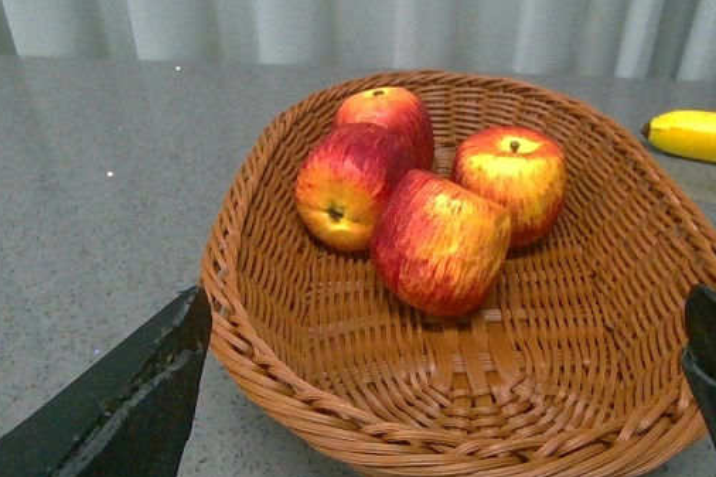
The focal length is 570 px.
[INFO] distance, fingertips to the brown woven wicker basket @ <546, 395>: 17.7 cm
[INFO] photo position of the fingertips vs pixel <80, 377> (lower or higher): higher
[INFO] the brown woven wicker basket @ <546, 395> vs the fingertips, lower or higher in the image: lower
